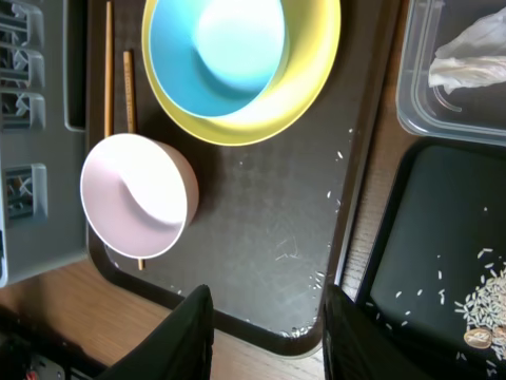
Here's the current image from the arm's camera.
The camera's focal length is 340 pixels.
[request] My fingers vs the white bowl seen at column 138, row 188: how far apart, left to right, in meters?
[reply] From here, 0.14 m left.
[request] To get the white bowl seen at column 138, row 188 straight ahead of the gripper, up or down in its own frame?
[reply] You'd move down.
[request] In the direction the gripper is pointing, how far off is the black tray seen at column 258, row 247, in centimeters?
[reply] Roughly 21 cm.
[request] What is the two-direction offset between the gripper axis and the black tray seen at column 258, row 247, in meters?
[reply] It's 0.01 m left and 0.12 m down.
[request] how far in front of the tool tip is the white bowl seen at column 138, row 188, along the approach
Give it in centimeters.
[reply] Close to 26 cm.
